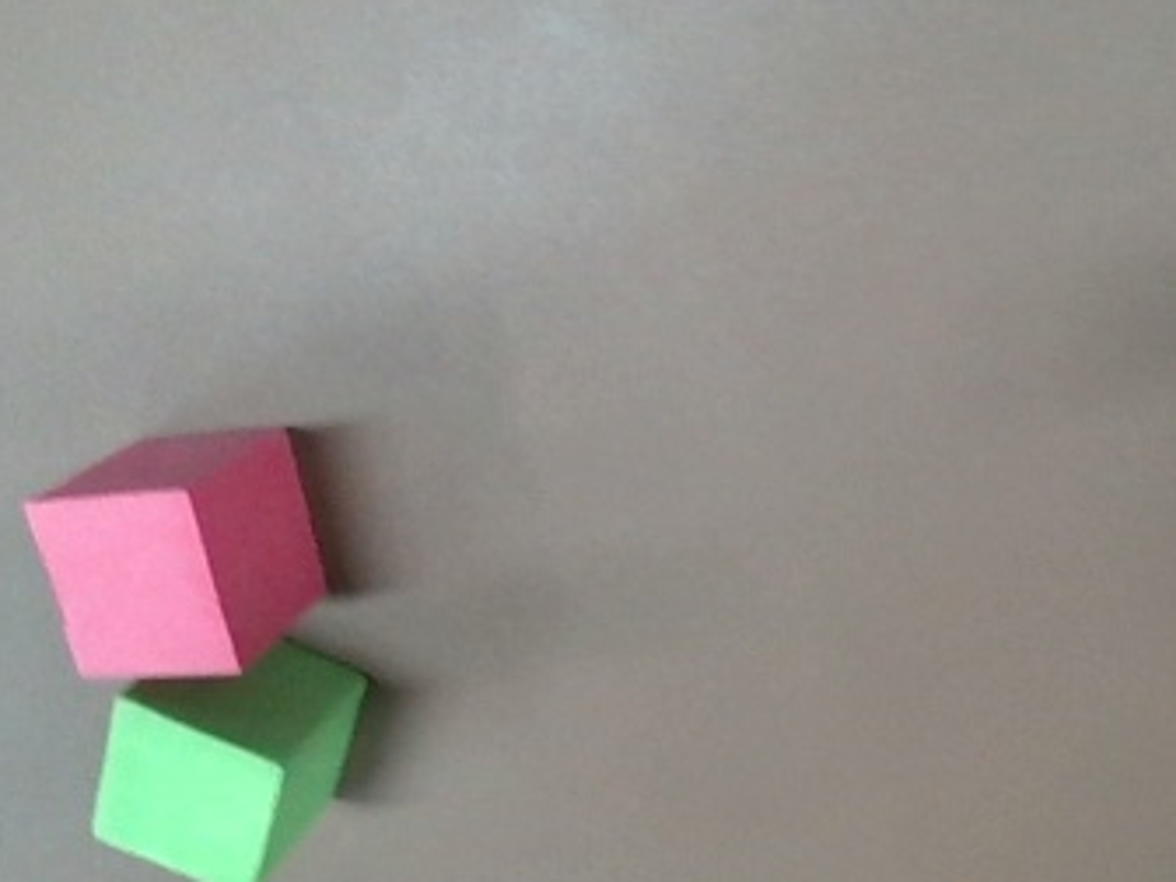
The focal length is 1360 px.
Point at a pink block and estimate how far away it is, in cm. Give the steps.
Location: (176, 544)
Edge pixels: (58, 592), (308, 524)
Apparent size = sqrt((308 - 58)**2 + (592 - 524)**2) = 259 px
Real size ~ 7.8 cm
Distance = focal length * real size / apparent size = 1360 * 7.8 / 259 = 41.0 cm
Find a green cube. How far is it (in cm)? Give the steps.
Location: (222, 771)
Edge pixels: (113, 707), (330, 796)
Apparent size = sqrt((330 - 113)**2 + (796 - 707)**2) = 235 px
Real size ~ 8.0 cm
Distance = focal length * real size / apparent size = 1360 * 8.0 / 235 = 46.3 cm
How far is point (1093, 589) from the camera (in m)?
0.406
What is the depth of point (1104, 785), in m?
0.429
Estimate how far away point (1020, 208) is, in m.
0.371
